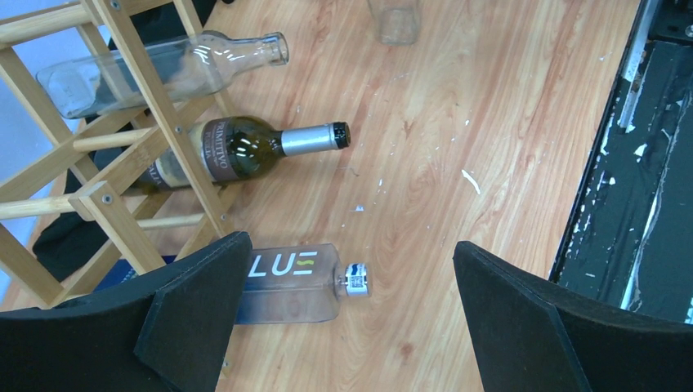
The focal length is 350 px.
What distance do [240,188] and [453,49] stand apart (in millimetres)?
322

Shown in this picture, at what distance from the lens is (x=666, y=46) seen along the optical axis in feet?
1.268

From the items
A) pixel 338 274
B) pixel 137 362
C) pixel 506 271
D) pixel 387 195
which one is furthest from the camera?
pixel 387 195

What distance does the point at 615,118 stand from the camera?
15.28 inches

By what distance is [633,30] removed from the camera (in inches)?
15.63

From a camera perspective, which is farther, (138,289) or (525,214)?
(525,214)

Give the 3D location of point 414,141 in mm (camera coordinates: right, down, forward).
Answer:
(76, -71, 434)

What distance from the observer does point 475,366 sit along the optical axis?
1.261 feet

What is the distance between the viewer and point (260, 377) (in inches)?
17.13

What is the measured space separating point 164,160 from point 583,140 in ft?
1.510

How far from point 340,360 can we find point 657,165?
41.1 centimetres

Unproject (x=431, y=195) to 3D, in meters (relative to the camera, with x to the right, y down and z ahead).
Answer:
(0.094, -0.005, 0.420)

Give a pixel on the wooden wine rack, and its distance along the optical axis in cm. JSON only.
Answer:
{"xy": [131, 161], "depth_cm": 28.0}

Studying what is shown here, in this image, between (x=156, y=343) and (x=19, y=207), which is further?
(x=19, y=207)

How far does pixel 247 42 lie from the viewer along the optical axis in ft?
1.084

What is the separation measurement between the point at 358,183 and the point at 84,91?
0.312 metres

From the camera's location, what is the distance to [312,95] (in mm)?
474

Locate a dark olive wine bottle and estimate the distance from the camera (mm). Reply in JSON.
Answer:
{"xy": [237, 151], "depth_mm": 367}

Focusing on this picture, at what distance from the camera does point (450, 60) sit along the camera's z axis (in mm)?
438

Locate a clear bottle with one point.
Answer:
(190,67)
